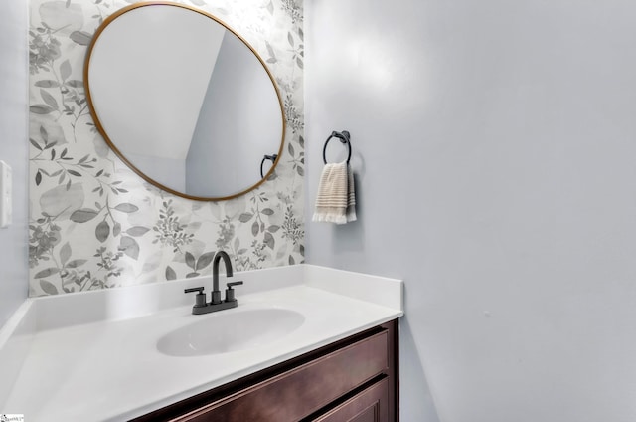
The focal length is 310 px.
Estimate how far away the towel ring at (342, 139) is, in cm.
128.9
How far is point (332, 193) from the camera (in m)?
1.245
